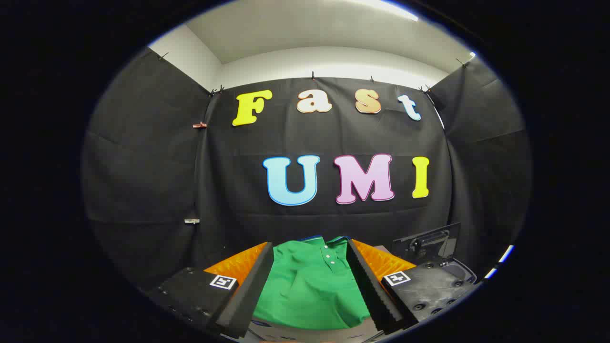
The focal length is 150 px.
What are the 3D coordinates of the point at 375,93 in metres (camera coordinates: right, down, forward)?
(0.512, -0.721, 0.952)

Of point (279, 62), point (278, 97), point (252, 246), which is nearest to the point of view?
point (252, 246)

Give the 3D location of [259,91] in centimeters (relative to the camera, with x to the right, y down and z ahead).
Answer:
(-37.9, -70.9, 94.9)

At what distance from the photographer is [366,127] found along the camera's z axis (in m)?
0.92

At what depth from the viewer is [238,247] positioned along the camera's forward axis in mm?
823

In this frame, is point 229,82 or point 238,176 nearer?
point 238,176

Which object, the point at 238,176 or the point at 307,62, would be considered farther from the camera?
the point at 307,62

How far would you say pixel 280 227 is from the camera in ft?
2.77

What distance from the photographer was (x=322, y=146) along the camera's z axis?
0.90 meters

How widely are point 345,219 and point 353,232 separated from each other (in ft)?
0.37

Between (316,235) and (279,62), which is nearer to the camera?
(316,235)

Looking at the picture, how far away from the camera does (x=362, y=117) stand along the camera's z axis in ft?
3.03

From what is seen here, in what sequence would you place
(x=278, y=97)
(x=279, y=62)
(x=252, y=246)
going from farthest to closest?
(x=279, y=62) > (x=278, y=97) > (x=252, y=246)

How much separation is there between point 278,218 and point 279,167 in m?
0.34

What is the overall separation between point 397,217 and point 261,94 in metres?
1.36

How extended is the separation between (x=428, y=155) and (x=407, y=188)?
1.225ft

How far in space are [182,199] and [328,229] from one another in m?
0.91

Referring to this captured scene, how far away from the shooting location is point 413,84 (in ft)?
3.23

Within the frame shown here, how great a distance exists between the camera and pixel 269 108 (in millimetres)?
935

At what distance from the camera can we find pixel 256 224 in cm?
84.6

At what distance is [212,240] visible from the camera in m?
0.78

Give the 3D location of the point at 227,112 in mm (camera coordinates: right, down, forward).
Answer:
(-611, -526, 931)

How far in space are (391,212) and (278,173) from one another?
0.76 meters
